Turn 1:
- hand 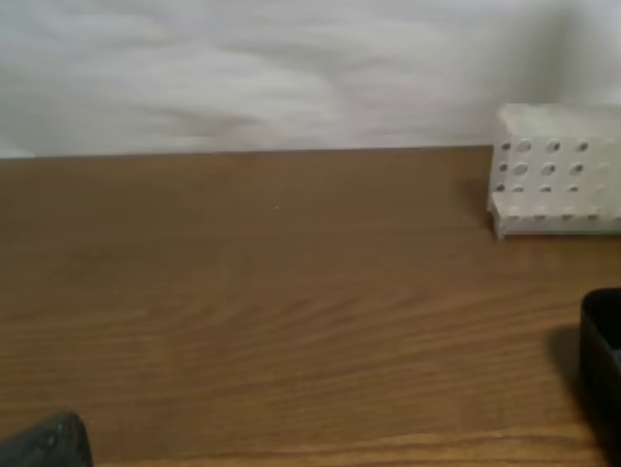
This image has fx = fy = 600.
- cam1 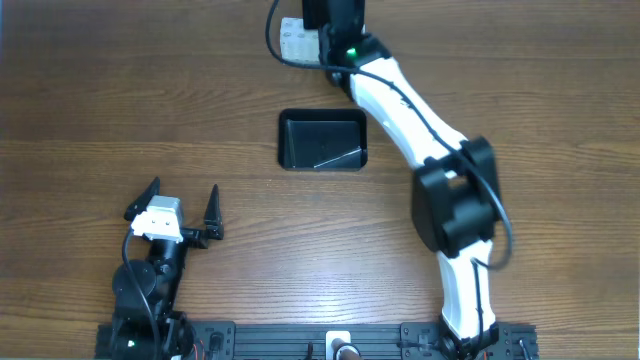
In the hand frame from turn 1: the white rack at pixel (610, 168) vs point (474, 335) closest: point (474, 335)
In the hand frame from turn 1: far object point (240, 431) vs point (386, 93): point (386, 93)
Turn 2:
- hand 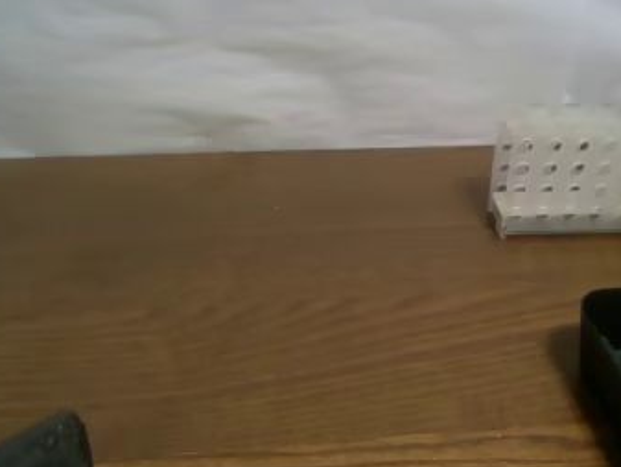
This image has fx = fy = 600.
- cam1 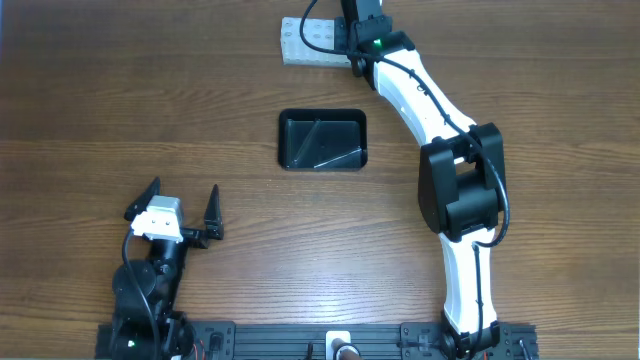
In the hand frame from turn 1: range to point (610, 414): 0.299 m
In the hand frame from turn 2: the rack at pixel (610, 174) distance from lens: 0.439 m
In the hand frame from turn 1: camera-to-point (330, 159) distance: 0.610 m
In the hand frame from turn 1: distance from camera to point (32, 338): 0.392 m
